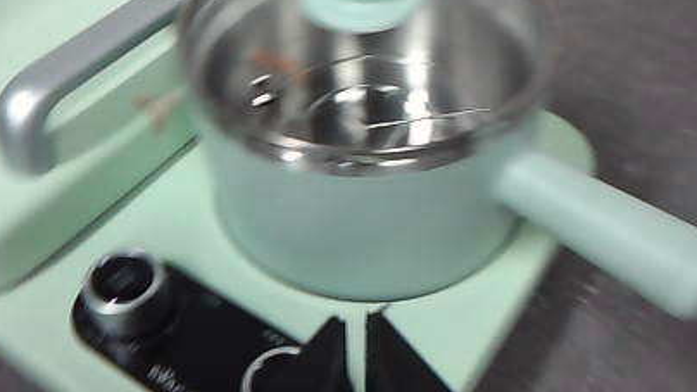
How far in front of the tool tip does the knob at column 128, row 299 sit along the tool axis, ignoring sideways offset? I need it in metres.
0.167 metres
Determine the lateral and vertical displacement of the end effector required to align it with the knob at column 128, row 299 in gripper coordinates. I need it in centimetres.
left: 9.0 centimetres / down: 9.5 centimetres
